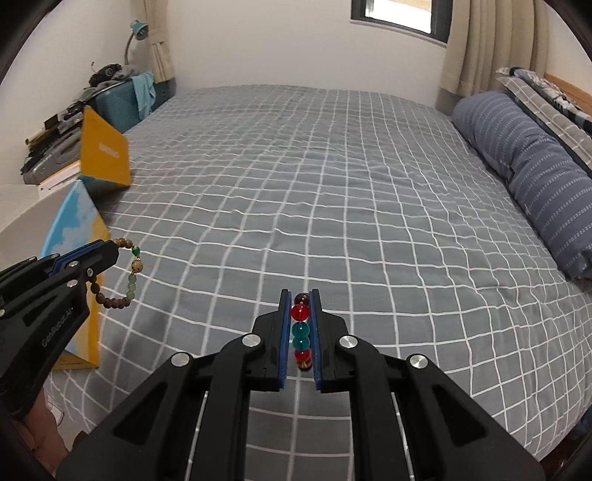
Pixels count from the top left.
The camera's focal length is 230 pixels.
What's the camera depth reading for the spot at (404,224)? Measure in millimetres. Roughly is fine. 334 millimetres
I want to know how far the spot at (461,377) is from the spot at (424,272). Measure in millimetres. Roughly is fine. 145 millimetres
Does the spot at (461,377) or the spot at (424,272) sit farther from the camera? The spot at (424,272)
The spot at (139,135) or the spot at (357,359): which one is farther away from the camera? The spot at (139,135)
